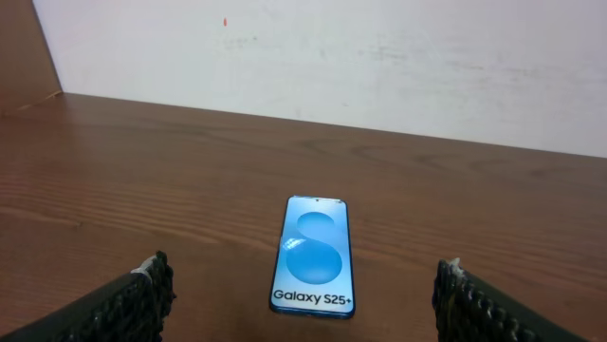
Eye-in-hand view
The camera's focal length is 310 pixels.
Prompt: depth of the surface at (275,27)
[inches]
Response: approx. 21.1 in

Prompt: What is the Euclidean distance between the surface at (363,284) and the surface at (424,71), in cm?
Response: approx. 41.5 cm

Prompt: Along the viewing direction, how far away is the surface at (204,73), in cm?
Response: approx. 58.7 cm

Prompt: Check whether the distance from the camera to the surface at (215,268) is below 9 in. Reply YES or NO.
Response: NO

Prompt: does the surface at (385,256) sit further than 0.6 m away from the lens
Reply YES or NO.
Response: NO

